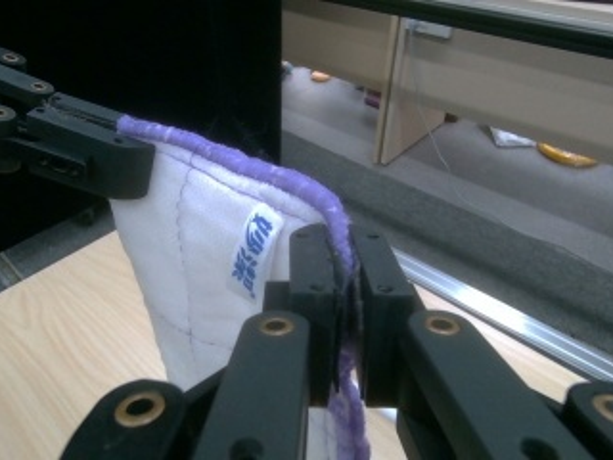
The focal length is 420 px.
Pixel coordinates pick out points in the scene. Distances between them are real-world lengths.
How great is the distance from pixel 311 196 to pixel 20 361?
1.589ft

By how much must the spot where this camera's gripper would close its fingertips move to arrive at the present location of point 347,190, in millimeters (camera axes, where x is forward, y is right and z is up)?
(1625, 164, 169)

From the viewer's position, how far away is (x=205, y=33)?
134.0 cm

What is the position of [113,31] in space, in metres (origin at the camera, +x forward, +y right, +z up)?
(1.137, -0.537, 0.553)

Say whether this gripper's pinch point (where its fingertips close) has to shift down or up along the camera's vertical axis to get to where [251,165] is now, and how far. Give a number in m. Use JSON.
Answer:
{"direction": "up", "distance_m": 0.025}

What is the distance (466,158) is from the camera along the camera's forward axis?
193.8 cm

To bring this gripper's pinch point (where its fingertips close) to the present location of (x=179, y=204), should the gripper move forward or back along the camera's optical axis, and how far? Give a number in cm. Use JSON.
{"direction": "forward", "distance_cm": 3.6}

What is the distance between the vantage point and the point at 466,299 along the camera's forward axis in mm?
1311

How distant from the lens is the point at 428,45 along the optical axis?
1.46 meters

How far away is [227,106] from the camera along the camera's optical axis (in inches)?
61.05

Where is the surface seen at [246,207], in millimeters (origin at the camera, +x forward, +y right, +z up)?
(119, -17, 6)

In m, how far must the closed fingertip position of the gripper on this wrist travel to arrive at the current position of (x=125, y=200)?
0.08

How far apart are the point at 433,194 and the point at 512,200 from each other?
315 mm

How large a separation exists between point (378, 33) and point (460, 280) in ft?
3.11

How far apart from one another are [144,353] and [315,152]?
1607 mm

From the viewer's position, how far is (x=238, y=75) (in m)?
1.44

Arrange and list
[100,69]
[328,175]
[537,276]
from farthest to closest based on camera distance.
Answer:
[328,175] → [537,276] → [100,69]

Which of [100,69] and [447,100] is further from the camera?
[447,100]

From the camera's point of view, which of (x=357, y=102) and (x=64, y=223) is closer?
(x=64, y=223)

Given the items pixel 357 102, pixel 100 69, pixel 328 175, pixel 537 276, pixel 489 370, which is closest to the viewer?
pixel 489 370

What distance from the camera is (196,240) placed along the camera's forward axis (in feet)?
0.47

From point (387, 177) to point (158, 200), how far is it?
172.4 cm

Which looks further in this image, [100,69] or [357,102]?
[357,102]

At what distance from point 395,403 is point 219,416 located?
40 mm

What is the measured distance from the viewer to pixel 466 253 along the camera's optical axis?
1479 millimetres

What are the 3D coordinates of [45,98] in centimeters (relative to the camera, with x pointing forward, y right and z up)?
(15.1, -9.7, 4.9)

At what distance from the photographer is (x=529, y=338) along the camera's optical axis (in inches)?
47.83
